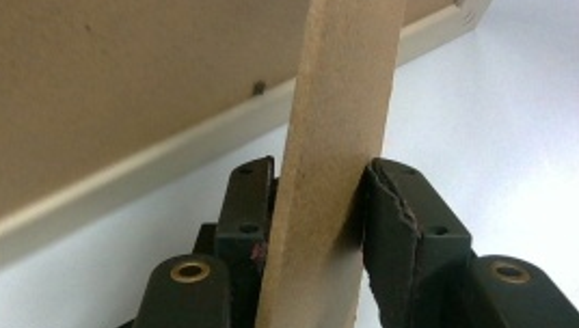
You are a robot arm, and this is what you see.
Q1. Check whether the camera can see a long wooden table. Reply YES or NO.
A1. NO.

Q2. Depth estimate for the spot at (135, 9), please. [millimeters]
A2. The spot at (135, 9) is at a depth of 125 mm.

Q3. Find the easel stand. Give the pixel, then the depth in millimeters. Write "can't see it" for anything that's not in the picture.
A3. (340, 141), 89 mm

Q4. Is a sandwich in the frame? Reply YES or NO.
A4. NO.

